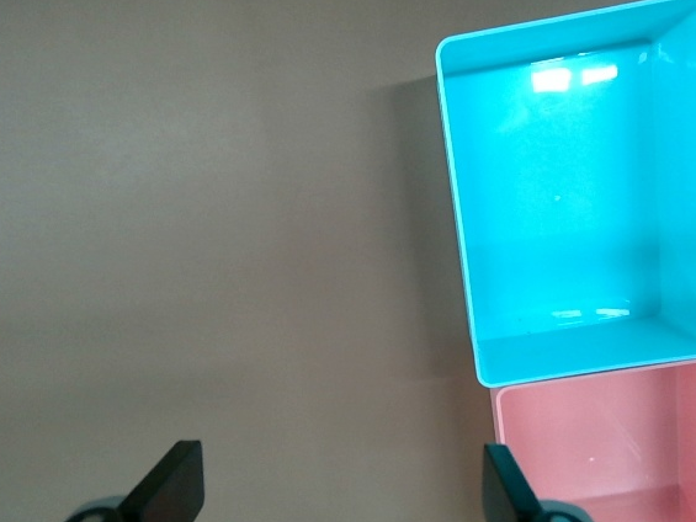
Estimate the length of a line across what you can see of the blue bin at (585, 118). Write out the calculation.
Real span ≈ 31.8 cm
Opposite edges: (579, 13), (626, 366)
Apparent span = sqrt((626 - 579)^2 + (366 - 13)^2) = 356 px
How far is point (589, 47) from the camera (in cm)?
47.5
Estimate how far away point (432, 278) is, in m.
0.539
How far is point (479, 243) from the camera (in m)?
0.532
